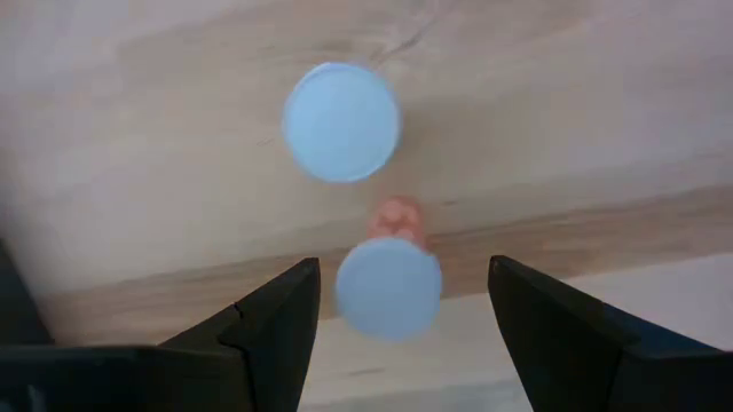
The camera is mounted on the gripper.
(1) What's the minimum gripper opening that fits around the white cap at (341, 125), in inches? Just the number.
Solution: 1.0
(2) The white cap at (341, 125) — depth, in inches? Just the number.
Solution: 3.1
